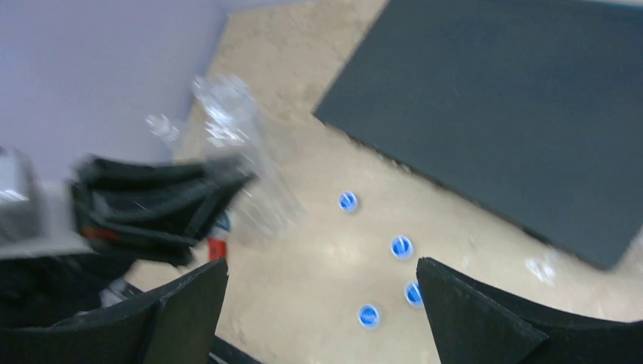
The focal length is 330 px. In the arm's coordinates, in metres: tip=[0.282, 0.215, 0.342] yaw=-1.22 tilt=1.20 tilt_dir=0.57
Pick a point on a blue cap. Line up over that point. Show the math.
Blue cap: at (367, 314)
Where the gripper would land: (448, 305)
Gap right in the image ≈ -0.106 m
Gap up in the image ≈ -0.008 m
Image right, in the arm's axes = (cos(yaw), sin(yaw)) = (cos(-1.22), sin(-1.22)) = (0.344, -0.939)
Image up, in the arm's axes = (-sin(yaw), cos(yaw)) = (0.939, 0.344)
Move = gap right * image right + gap up * image up = -0.106 * (0.344, -0.939) + (-0.008) * (0.939, 0.344) = (-0.044, 0.097) m
Target = tip + move = (0.282, 0.215) + (-0.044, 0.097) = (0.238, 0.312) m
Length of the move = sqrt((-0.044)^2 + 0.097^2) = 0.107 m
Already lined up (within 0.02 m)? 0.107 >= 0.02, so no
